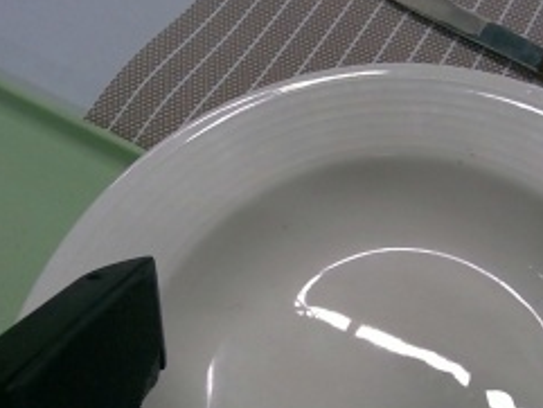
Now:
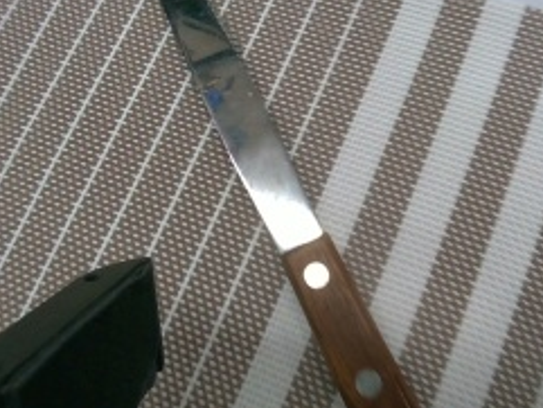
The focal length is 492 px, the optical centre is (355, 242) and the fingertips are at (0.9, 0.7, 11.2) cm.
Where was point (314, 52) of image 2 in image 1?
[526, 2]
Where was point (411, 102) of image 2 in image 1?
out of view
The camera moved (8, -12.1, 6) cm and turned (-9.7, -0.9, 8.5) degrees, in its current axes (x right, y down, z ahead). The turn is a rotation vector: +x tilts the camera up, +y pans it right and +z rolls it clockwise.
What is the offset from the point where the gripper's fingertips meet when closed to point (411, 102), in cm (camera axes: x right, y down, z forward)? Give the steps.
Match in image 1: out of view, so can't triangulate
Estimated depth ≈ 13.5 cm
Right of the camera = (x - centre x) * depth / focal length = (411 - 355) * 13.5 / 492 = 1.5 cm
Down from the camera = (y - centre y) * depth / focal length = (102 - 242) * 13.5 / 492 = -3.8 cm
From the fingertips = (right, down, depth) - fingertips = (1.5, -3.8, 13.5) - (0.9, 0.7, 11.2) = (0.6, -4.5, 2.3) cm
Would closing now pinch that exact spot? no
